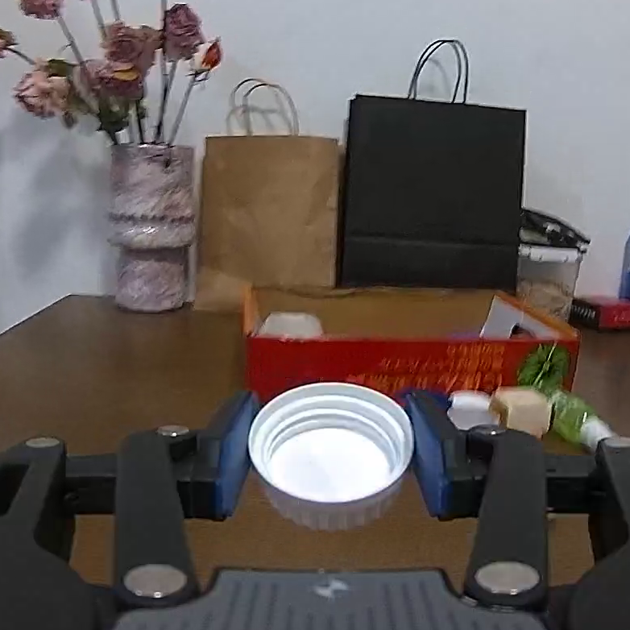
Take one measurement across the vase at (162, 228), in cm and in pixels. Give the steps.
Physical size ~ 12.0 cm
Opposite edges: (111, 228), (194, 228)
Apparent size = 194 - 111 = 83 px
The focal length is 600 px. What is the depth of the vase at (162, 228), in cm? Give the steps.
Distance from the camera = focal length * physical size / apparent size = 600 * 12.0 / 83 = 86.7 cm
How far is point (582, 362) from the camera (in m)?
0.710
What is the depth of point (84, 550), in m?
0.293
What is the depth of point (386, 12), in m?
0.886
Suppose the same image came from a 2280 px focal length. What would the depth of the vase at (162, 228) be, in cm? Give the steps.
Distance from the camera = focal length * physical size / apparent size = 2280 * 12.0 / 83 = 329.6 cm
